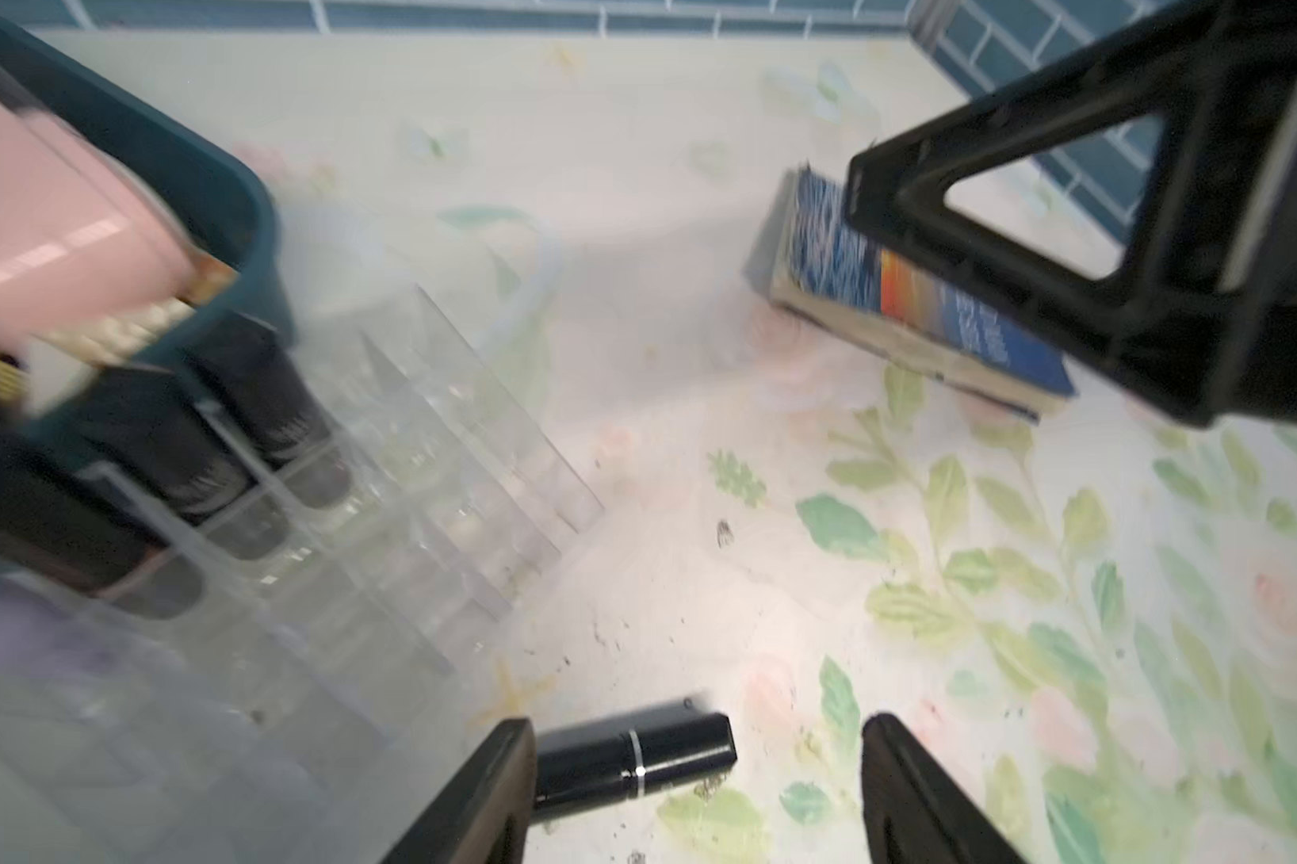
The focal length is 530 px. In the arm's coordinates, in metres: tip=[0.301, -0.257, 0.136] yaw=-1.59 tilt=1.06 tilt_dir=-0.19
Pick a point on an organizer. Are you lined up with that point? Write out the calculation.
Organizer: at (193, 730)
Going straight down, the gripper lands at: (602, 753)
Offset right in the picture ~ -0.131 m
Offset up in the picture ~ 0.004 m
Picture right, in the arm's axes = (cos(yaw), sin(yaw)) = (cos(-1.59), sin(-1.59)) = (-0.019, -1.000)
Picture up, in the arm's axes = (-sin(yaw), cos(yaw)) = (1.000, -0.019)
Move = offset right * picture right + offset up * picture up = -0.131 * (-0.019, -1.000) + 0.004 * (1.000, -0.019) = (0.006, 0.131) m
Target = tip + move = (0.301, -0.257) + (0.006, 0.131) = (0.307, -0.126) m
Length of the move = sqrt(0.006**2 + 0.131**2) = 0.131 m
Lined up (within 0.02 m)? 0.131 >= 0.02, so no
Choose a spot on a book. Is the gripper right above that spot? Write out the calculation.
Book: at (849, 284)
Going straight down, the gripper lands at: (602, 753)
Offset right in the picture ~ 0.135 m
Offset up in the picture ~ 0.249 m
Picture right, in the arm's axes = (cos(yaw), sin(yaw)) = (cos(-1.59), sin(-1.59)) = (-0.019, -1.000)
Picture up, in the arm's axes = (-sin(yaw), cos(yaw)) = (1.000, -0.019)
Move = offset right * picture right + offset up * picture up = 0.135 * (-0.019, -1.000) + 0.249 * (1.000, -0.019) = (0.246, -0.140) m
Target = tip + move = (0.301, -0.257) + (0.246, -0.140) = (0.547, -0.397) m
Length of the move = sqrt(0.246**2 + (-0.140)**2) = 0.283 m
Lined up (within 0.02 m)? 0.283 >= 0.02, so no
